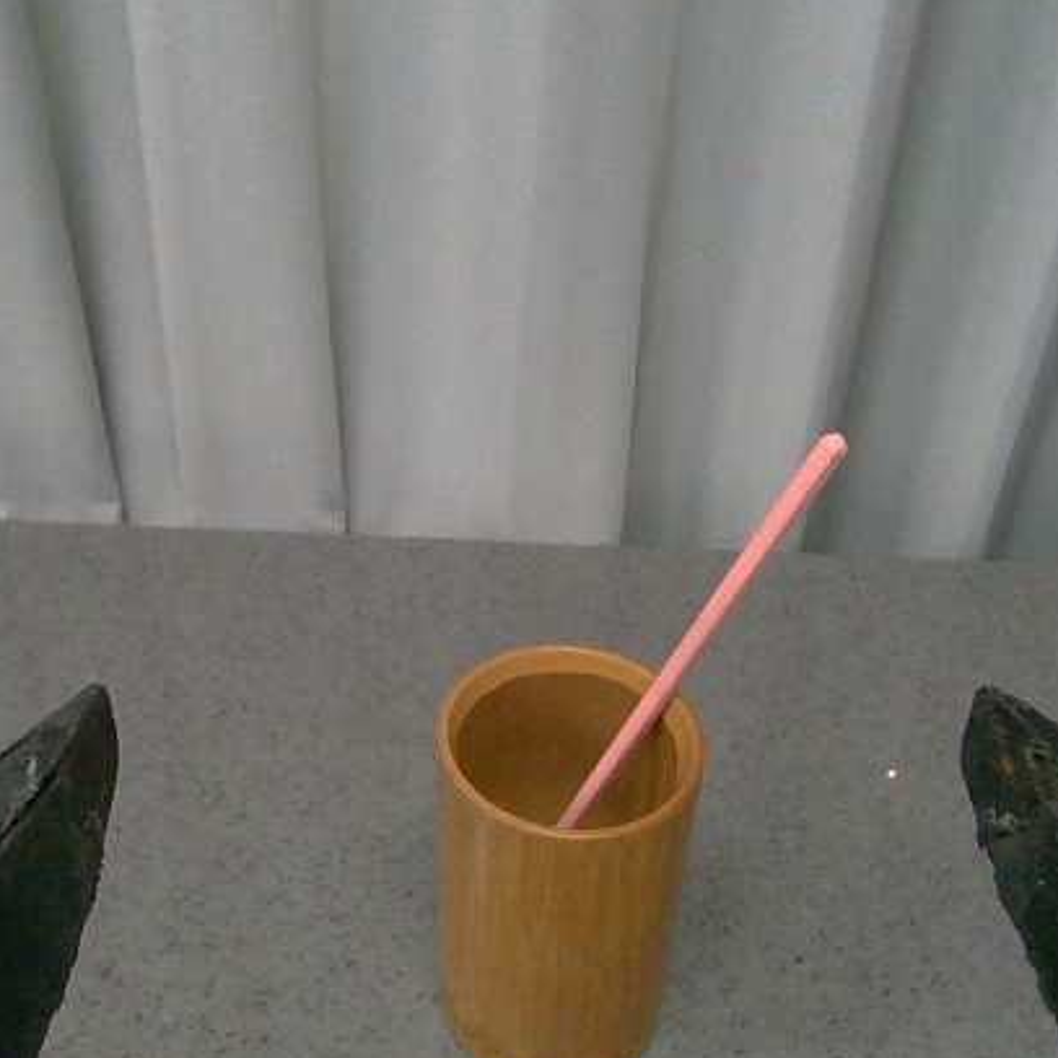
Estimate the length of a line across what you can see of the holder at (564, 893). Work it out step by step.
Real size ≈ 7.4 cm
Edges: (442, 868), (683, 868)
Apparent size = 683 − 442 = 241 px
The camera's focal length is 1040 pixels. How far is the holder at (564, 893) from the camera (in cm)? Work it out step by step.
Depth = focal length × real size / apparent size = 1040 × 7.4 / 241 = 31.9 cm
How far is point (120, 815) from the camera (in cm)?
45.0
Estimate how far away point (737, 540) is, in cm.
65.2
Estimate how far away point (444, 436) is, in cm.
61.6
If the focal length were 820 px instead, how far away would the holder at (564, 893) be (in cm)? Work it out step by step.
Depth = focal length × real size / apparent size = 820 × 7.4 / 241 = 25.2 cm
